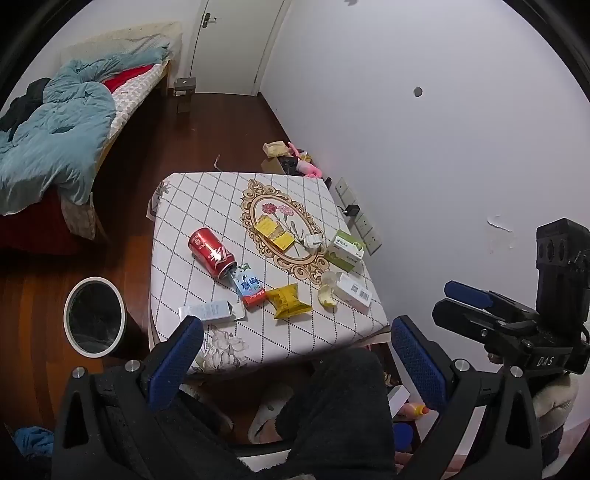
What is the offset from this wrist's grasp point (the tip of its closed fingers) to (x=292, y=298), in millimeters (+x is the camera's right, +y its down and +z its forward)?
(-9, 62, 326)

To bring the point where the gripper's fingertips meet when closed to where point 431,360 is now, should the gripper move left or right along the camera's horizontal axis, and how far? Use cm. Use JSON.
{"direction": "right", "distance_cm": 5.4}

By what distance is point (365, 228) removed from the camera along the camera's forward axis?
1.018m

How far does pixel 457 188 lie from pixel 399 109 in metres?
0.415

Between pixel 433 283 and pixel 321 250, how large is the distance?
46.2 cm

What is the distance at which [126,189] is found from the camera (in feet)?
3.213

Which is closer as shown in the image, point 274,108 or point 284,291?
point 284,291

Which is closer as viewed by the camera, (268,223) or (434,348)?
(434,348)

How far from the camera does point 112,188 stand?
94.8 centimetres

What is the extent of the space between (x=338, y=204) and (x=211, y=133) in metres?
1.170

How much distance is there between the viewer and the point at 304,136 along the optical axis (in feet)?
4.651

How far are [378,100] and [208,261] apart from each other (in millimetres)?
975

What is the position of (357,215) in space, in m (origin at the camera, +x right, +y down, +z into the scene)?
(0.293, -0.174, 1.061)

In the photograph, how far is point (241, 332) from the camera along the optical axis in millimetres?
430

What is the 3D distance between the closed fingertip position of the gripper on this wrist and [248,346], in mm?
341

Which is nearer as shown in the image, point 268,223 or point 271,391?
point 268,223

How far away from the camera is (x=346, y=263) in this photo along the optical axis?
58.6cm

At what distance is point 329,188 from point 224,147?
0.844 m

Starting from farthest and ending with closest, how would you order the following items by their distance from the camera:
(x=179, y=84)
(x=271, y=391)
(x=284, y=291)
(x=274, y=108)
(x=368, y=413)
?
(x=274, y=108), (x=179, y=84), (x=271, y=391), (x=284, y=291), (x=368, y=413)

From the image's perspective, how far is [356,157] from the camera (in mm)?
1015

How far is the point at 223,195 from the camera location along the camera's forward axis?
0.618 m

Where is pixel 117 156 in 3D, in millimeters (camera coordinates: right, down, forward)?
(-1232, -650, 1077)

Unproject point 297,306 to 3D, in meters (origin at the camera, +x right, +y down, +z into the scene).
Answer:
(0.002, 0.114, 0.457)

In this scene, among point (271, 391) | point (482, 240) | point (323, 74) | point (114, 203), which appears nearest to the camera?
point (482, 240)

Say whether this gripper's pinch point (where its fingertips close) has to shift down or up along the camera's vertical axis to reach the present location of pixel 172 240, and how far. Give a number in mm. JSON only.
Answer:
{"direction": "up", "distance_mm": 60}

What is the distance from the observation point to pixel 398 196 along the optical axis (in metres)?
0.831

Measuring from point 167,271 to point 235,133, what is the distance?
5.072 feet
